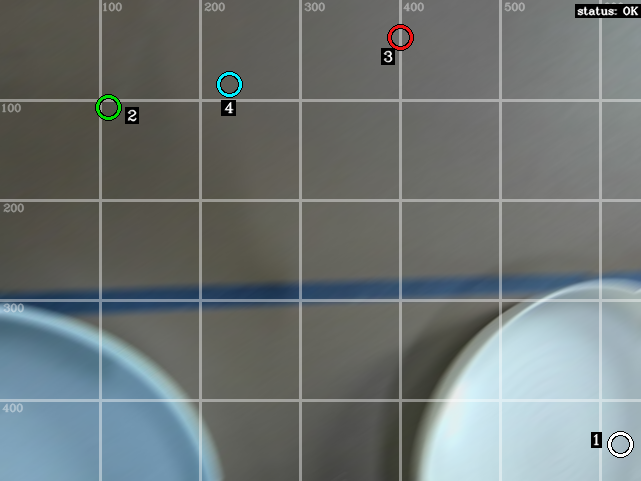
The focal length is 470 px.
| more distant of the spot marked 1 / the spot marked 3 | the spot marked 1 |
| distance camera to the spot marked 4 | 0.19m |
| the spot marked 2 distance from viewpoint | 0.18m |
